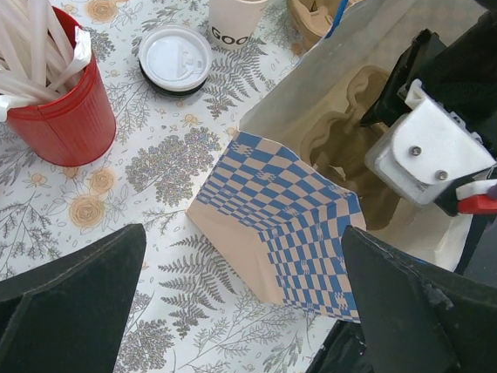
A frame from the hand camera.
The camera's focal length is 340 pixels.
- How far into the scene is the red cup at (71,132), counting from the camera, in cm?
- The red cup at (71,132) sits 33.7 centimetres from the camera.
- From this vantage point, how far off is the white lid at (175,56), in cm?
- The white lid at (175,56) appears at a camera distance of 45.3 centimetres.
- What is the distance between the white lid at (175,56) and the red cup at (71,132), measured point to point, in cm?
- The distance separating the white lid at (175,56) and the red cup at (71,132) is roughly 18.6 centimetres.
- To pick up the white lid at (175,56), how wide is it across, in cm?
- The width of the white lid at (175,56) is 9.4 centimetres.
